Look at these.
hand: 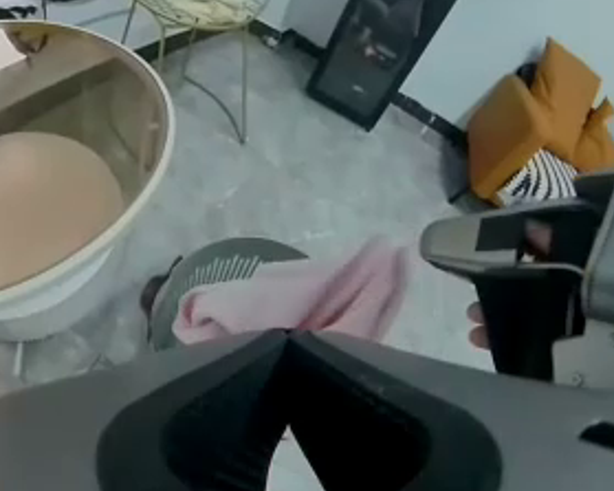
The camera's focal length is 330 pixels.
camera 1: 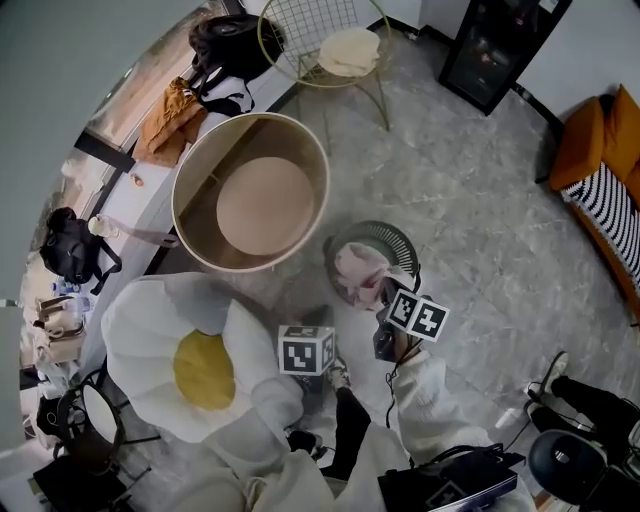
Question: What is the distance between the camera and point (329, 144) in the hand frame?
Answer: Approximately 1.33 m.

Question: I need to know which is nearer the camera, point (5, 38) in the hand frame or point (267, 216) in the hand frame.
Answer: Point (5, 38) in the hand frame.

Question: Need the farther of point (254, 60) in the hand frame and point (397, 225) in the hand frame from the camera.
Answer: Point (254, 60) in the hand frame.

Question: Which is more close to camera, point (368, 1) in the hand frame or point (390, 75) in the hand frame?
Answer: Point (368, 1) in the hand frame.

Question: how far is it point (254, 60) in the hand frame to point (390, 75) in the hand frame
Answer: Approximately 0.68 m.

